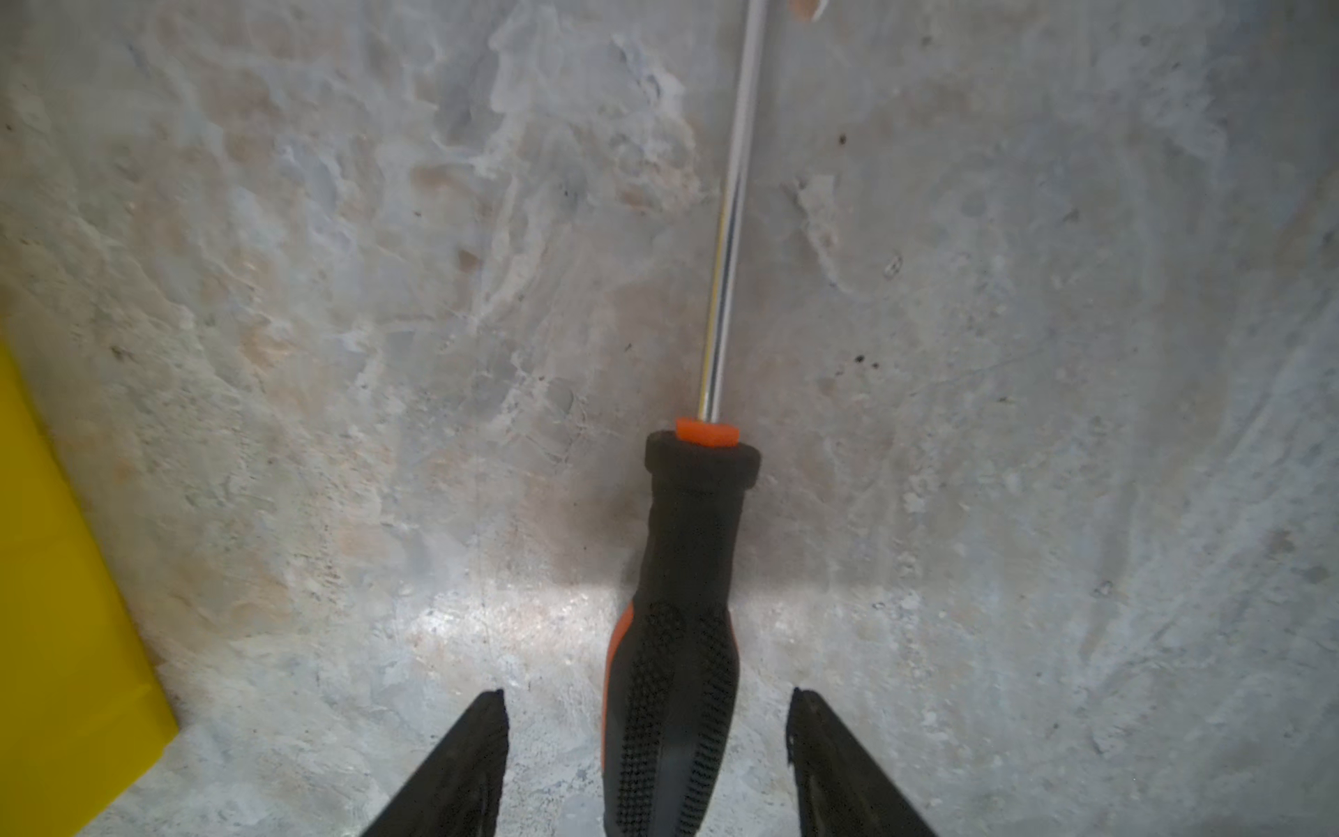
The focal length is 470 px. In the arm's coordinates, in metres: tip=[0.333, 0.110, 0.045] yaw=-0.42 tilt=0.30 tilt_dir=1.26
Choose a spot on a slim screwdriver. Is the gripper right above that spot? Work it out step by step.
Slim screwdriver: pixel (681, 652)
Spot straight below the gripper: (658, 696)
Gap right in the image ≈ 0.005 m
Gap up in the image ≈ 0.008 m
Image right, in the arm's axes = (cos(yaw), sin(yaw)) = (cos(-0.42), sin(-0.42)) = (0.913, -0.408)
Image up, in the arm's axes = (-sin(yaw), cos(yaw)) = (0.408, 0.913)
Move = gap right × image right + gap up × image up = 0.005 × (0.913, -0.408) + 0.008 × (0.408, 0.913) = (0.008, 0.005) m
New position = tip + move = (0.333, 0.110) + (0.008, 0.005) = (0.341, 0.115) m
Length of the move = √(0.008² + 0.005²) = 0.009 m
Lined up (within 0.02 m)? 0.009 < 0.02, so yes
